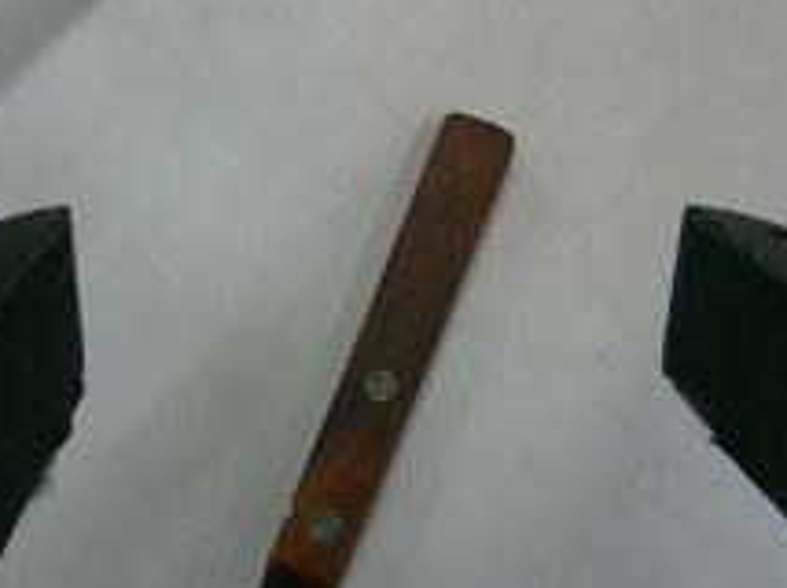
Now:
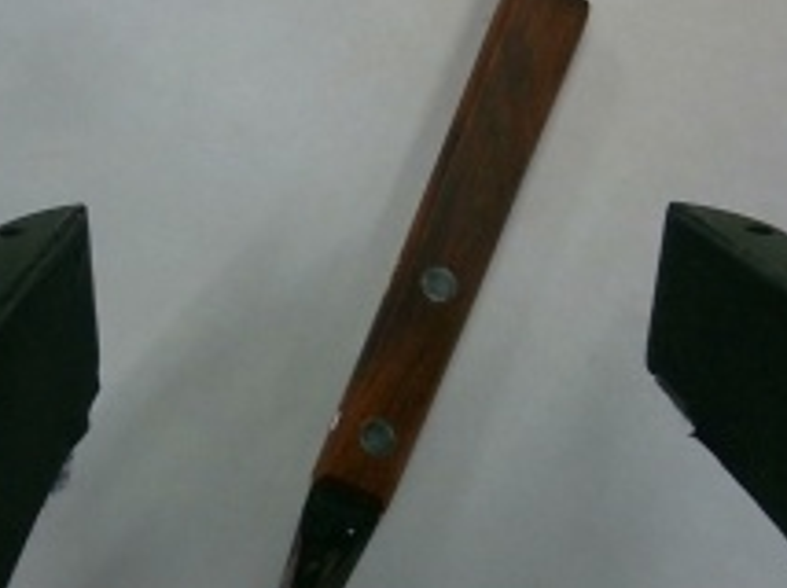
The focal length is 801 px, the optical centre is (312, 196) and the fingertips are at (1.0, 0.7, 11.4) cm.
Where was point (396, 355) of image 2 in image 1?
[342, 450]
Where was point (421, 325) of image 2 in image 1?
[365, 423]
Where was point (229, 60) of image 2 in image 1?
[201, 186]
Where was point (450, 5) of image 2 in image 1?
[394, 139]
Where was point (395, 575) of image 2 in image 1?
out of view
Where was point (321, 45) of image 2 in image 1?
[281, 174]
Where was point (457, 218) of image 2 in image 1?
[398, 326]
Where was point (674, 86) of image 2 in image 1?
[594, 209]
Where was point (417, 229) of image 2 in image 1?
[364, 334]
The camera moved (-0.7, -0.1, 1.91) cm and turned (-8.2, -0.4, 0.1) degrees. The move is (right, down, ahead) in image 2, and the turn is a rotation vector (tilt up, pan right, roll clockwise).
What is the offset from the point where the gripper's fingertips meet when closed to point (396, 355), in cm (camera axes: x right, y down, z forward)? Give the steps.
In image 1: (342, 450)
Lens distortion: small
With the camera's turn undone = (342, 450) rotated by (8.2, 0.4, -0.1) degrees = (347, 329)
Disparity in x = 347 − 396 = -49 px
Pixels from centre = 347 − 312 = 35 px
Depth = (focal length × move right − pixels from centre × move ahead) / disparity = (801 × (-0.7) − 35 × 1.91) / (-49) = (-560.7 − 66.85) / (-49) = -627.55 / (-49) = 12.8 cm
Right of the camera = (x − centre x) × depth / focal length = (396 − 312) × 12.8 / 801 = 1.3 cm
Down from the camera = (y − centre y) × depth / focal length = (355 − 196) × 12.8 / 801 = 2.5 cm
Offset = (right, down, depth) − fingertips = (1.3, 2.5, 12.8) − (1.0, 0.7, 11.4) = (0.3, 1.8, 1.4) cm
Between the fingers? no
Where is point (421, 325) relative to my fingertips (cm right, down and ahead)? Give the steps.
In image 1: (365, 423)
Lens distortion: small
With the camera's turn undone = (365, 423) rotated by (8.2, 0.4, -0.1) degrees = (369, 303)
Disparity in x = 369 − 421 = -52 px
Pixels from centre = 369 − 312 = 57 px
Depth = (focal length × move right − pixels from centre × move ahead) / disparity = (801 × (-0.7) − 57 × 1.91) / (-52) = (-560.7 − 108.87) / (-52) = -669.57 / (-52) = 12.9 cm
Right of the camera = (x − centre x) × depth / focal length = (421 − 312) × 12.9 / 801 = 1.8 cm
Down from the camera = (y − centre y) × depth / focal length = (325 − 196) × 12.9 / 801 = 2.1 cm
Offset = (right, down, depth) − fingertips = (1.8, 2.1, 12.9) − (1.0, 0.7, 11.4) = (0.8, 1.4, 1.5) cm
Between the fingers? maybe
